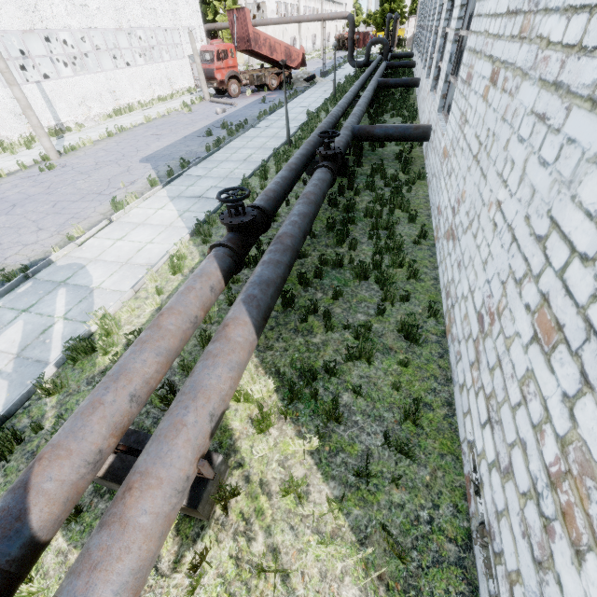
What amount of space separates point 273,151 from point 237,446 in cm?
1232

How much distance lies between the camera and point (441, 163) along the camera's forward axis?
8.12 metres

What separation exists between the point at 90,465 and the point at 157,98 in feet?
114

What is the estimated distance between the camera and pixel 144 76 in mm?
26656

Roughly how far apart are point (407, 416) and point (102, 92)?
101 ft

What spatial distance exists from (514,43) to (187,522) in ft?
23.9

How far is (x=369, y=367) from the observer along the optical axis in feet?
16.1

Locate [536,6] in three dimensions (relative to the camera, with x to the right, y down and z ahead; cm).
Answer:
(272, -333, 341)

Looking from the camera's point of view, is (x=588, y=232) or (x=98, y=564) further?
(x=98, y=564)

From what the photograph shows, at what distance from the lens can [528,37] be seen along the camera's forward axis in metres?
3.53

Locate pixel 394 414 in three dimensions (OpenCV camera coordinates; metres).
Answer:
(1.38, 1.67, 4.30)

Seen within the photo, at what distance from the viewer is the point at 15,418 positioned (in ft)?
15.1

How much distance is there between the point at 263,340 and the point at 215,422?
2.28 meters

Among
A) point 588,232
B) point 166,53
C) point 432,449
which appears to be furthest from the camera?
point 166,53

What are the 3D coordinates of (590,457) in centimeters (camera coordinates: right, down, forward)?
(176, 96, 180)

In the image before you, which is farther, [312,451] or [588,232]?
[312,451]

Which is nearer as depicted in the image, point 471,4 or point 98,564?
point 98,564

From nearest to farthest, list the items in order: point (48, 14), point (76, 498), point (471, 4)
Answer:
point (76, 498) < point (471, 4) < point (48, 14)

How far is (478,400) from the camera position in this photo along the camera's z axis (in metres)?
3.54

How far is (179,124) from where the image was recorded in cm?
1994

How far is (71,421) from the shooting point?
3131 mm

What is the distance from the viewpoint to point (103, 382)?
11.4 feet

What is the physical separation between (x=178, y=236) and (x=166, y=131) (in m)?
14.2
